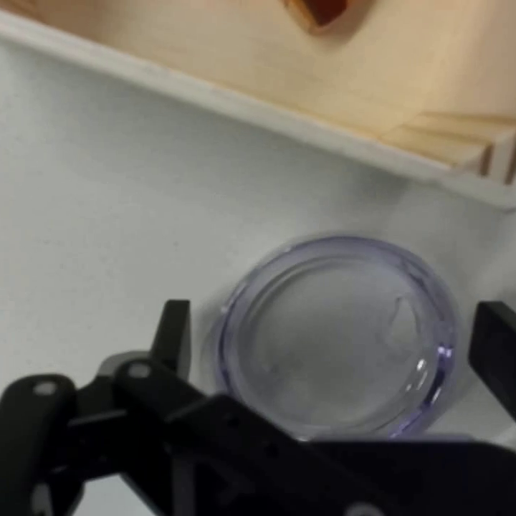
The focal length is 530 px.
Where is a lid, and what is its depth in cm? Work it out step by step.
Location: (333, 335)
Opposite edges: (213, 340), (457, 333)
Apparent span = √((457 - 213)² + (340 - 333)²) = 244 px
Actual span ≈ 8.2 cm
Distance from the camera = focal length × actual span / apparent span = 530 × 8.2 / 244 = 17.8 cm
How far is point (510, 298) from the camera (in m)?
0.175
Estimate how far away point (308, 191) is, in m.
0.163
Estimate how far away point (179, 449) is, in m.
0.094
